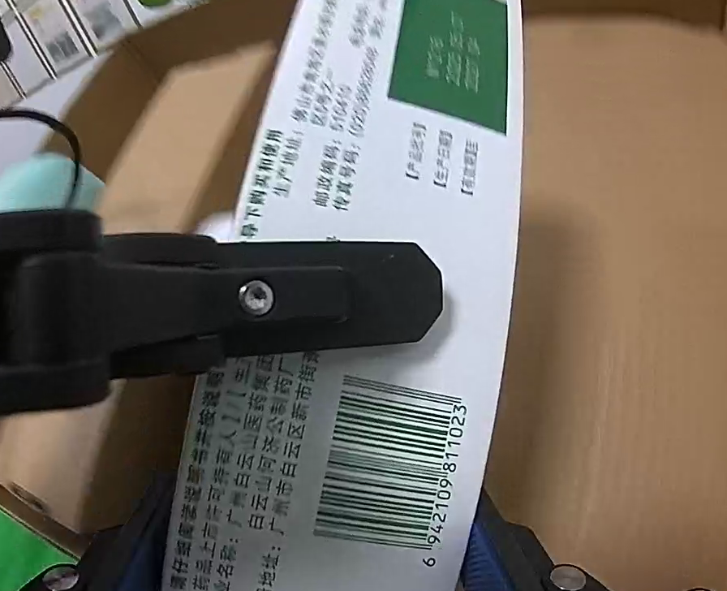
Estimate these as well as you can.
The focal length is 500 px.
Relative to the camera, the spot at 718,444 sits at a depth of 159 millimeters.
From where the picture was taken, the open cardboard carton near 679,287 is about 192 millimeters away.
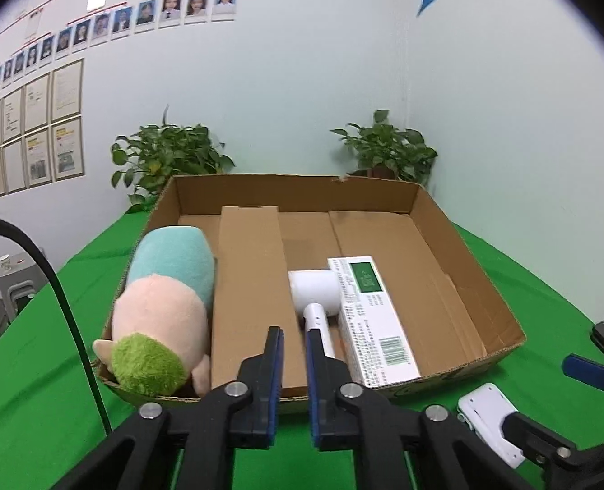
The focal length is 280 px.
Relative to the camera, the long brown carton near 248,292 sits at a depth of 242 millimeters.
From where the picture was taken, the white hair dryer near 314,292 is about 270 millimeters away.
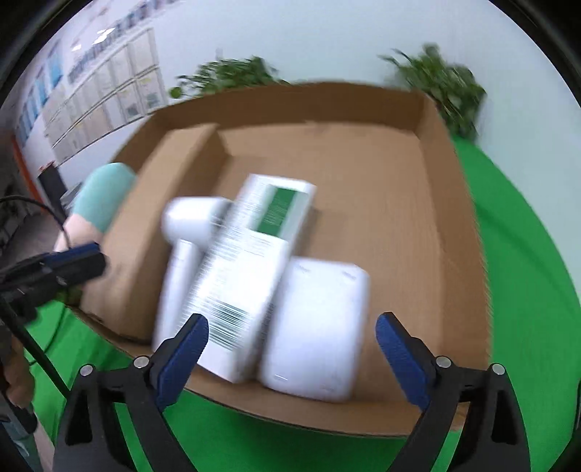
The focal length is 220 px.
Relative to the camera, the spot at 315,119 sits at a depth of 288 millimeters.
From where the picture was taken, the open cardboard box near 435,145 is about 203 millimeters away.
